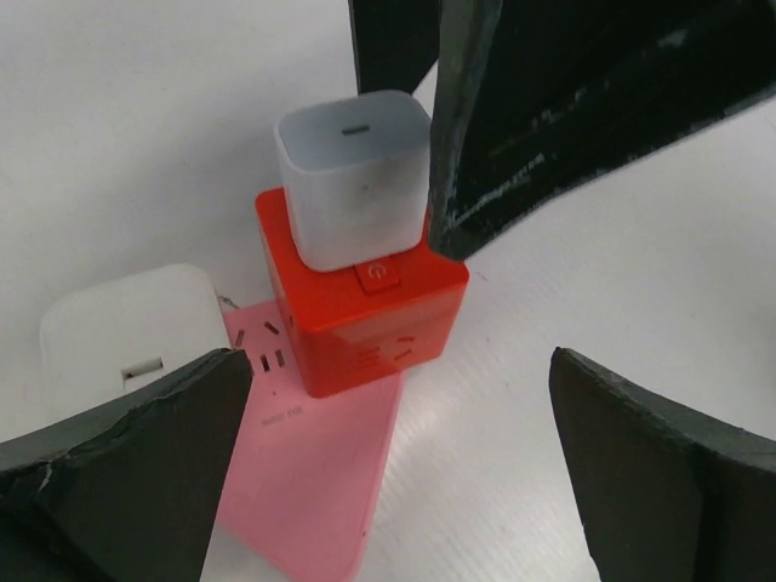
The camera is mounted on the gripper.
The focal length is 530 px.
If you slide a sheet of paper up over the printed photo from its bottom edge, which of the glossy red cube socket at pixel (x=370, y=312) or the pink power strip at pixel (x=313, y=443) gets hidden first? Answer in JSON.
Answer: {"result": "the pink power strip"}
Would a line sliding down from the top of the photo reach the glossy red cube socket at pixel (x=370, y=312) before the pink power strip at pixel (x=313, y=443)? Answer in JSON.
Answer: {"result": "yes"}
